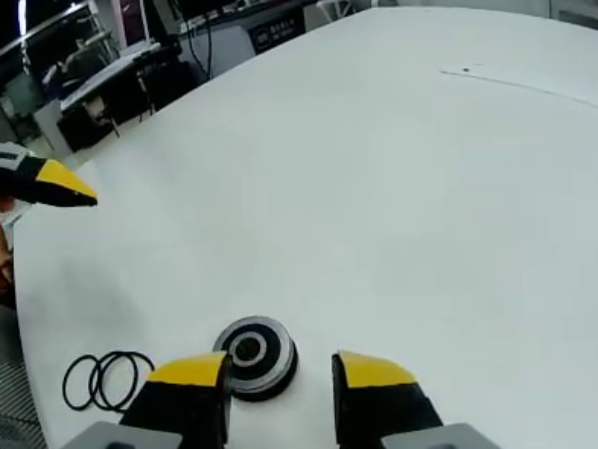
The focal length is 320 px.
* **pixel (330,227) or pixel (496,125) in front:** pixel (330,227)
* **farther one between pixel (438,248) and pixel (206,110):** pixel (206,110)
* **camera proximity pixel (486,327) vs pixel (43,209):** pixel (486,327)
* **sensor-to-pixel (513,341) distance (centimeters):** 13.0
